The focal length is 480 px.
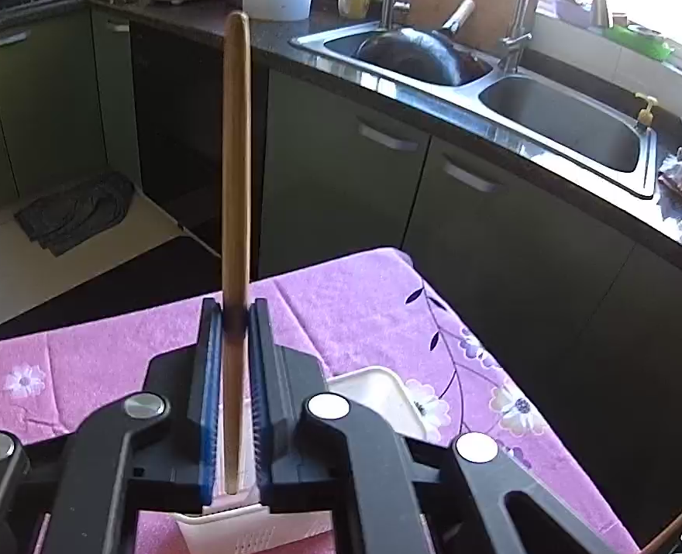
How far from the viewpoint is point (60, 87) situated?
1.368m

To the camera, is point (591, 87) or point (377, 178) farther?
point (591, 87)

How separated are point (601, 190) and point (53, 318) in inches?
56.48

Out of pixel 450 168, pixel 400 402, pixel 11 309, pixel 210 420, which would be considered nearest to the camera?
pixel 210 420

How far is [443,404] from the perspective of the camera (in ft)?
1.527

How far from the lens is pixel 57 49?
4.169 ft

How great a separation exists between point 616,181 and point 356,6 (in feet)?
2.885

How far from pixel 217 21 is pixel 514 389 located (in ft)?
3.586

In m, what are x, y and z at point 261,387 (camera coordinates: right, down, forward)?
(-0.015, 0.022, 0.091)

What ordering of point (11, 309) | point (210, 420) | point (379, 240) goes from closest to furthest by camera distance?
point (210, 420) → point (379, 240) → point (11, 309)

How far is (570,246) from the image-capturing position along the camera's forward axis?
73.0 centimetres

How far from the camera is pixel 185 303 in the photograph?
1.655ft

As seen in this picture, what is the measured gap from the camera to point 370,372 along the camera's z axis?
11.40 inches

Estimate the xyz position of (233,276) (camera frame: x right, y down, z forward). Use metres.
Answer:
(-0.029, 0.000, 0.127)

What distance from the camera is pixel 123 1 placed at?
3.977ft

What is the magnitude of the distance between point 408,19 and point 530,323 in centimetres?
84.7

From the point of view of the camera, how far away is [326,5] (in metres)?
1.260

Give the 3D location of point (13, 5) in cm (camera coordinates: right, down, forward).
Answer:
(-108.8, -91.4, 114.2)

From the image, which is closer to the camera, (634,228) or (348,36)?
(634,228)

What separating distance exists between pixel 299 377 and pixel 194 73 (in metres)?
1.216

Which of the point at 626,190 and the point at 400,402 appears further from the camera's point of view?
the point at 626,190

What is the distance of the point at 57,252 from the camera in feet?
4.793

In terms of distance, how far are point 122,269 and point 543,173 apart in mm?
1298
